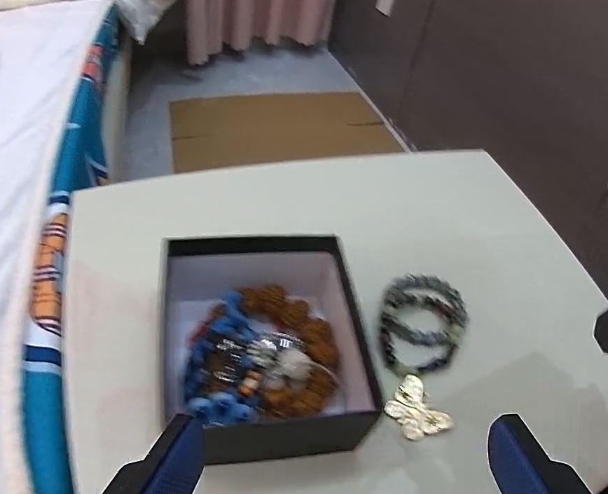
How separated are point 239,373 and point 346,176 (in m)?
0.238

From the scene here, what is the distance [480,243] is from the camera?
36.2 centimetres

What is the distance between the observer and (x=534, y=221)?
0.394 meters

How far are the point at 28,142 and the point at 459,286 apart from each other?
1.511 feet

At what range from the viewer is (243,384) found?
0.709 feet

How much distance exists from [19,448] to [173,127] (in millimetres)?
1179

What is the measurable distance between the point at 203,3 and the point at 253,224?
1280mm

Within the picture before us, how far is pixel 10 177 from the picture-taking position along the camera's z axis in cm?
35.4

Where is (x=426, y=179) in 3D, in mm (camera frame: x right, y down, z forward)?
(122, -70, 418)

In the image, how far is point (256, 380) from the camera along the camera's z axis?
0.218m

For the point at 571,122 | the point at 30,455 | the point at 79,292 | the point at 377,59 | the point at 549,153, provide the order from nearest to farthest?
the point at 30,455 < the point at 79,292 < the point at 571,122 < the point at 549,153 < the point at 377,59

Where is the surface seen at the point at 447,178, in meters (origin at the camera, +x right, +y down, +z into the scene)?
(0.145, -0.073, 0.424)

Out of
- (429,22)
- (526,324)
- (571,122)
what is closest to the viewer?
(526,324)

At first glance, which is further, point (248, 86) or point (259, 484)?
point (248, 86)

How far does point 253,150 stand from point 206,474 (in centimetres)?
107.3

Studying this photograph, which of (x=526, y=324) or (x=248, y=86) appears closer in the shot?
(x=526, y=324)

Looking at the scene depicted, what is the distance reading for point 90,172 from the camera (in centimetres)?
48.0

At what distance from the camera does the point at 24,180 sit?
35.2 centimetres

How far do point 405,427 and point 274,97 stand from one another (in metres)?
1.358

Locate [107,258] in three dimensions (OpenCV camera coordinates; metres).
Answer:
(-0.148, 0.005, 0.301)

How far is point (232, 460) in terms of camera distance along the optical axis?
205 mm

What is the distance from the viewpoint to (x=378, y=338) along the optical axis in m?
0.283
